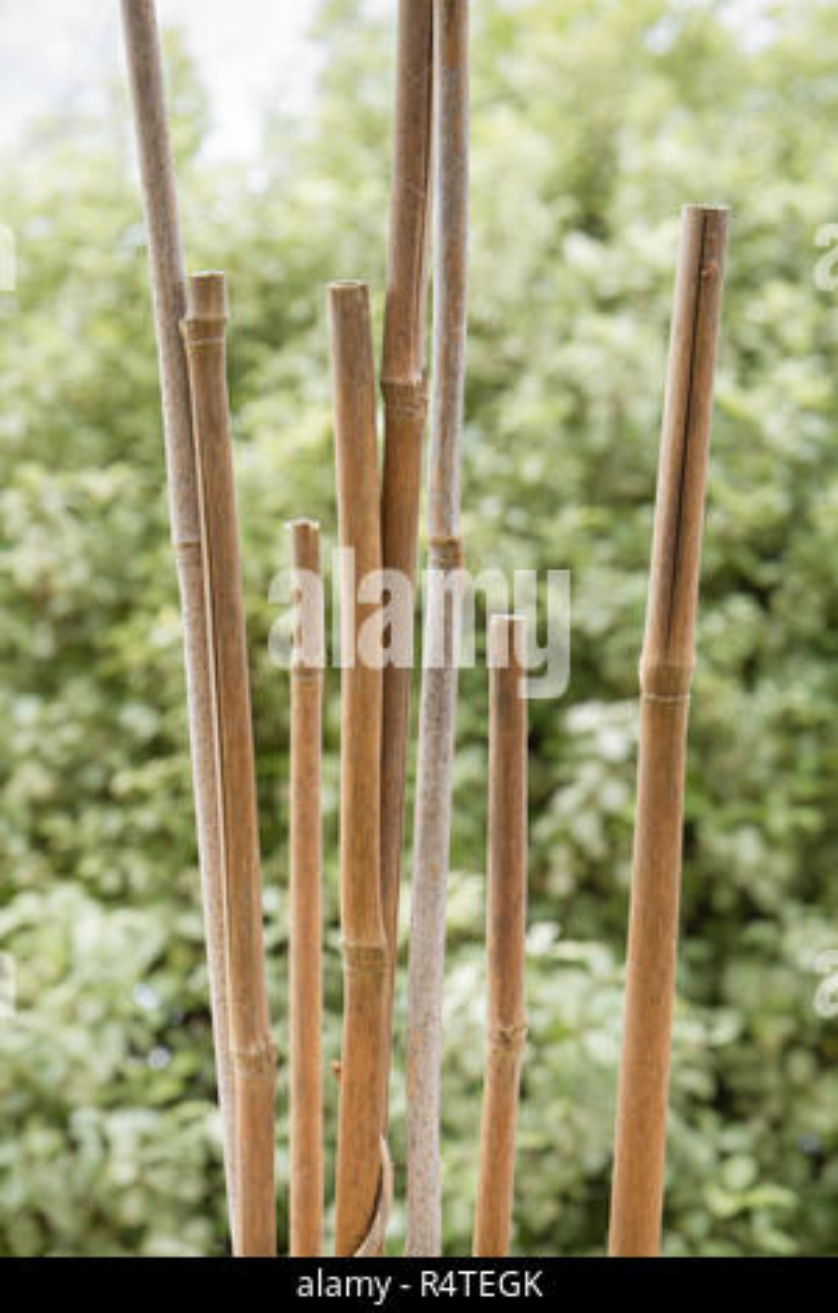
the bamboo cane located at column 669, row 736 observed depth = 56.5 cm.
depth at the surface at column 375, row 568 = 56.3 cm.
line length the bamboo cane located at column 669, row 736 to the surface at column 364, row 523 = 9.9 cm.
the surface at column 347, row 333 range from camera = 54.7 cm.
the surface at column 364, row 523 distance from lens = 56.3 cm.
true distance the surface at column 367, row 747 to the surface at column 347, row 333 = 11.0 cm.
